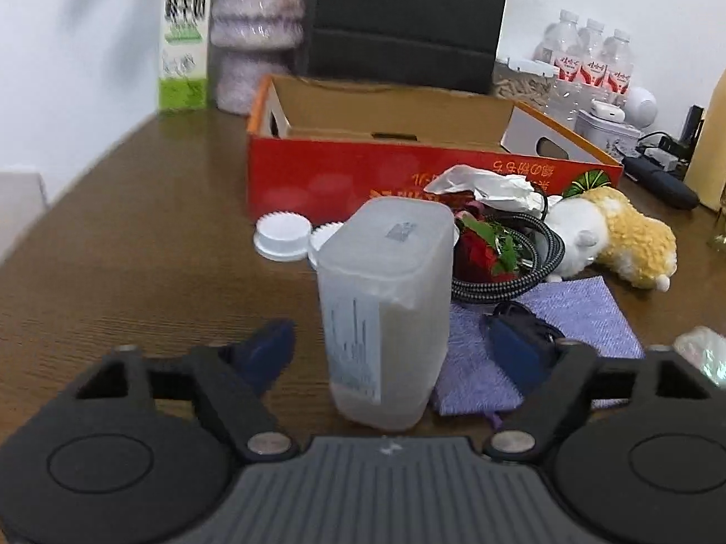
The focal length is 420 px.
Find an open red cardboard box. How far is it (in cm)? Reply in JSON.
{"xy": [341, 176], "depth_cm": 28.9}
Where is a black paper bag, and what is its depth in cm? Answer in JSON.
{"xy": [413, 3], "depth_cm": 49.3}
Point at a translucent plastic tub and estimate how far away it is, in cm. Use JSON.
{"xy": [385, 309], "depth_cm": 13.5}
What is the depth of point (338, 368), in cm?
15.6
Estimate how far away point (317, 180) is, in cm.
28.7
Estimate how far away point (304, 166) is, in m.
0.280
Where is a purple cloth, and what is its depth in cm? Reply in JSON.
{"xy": [580, 309], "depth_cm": 24.5}
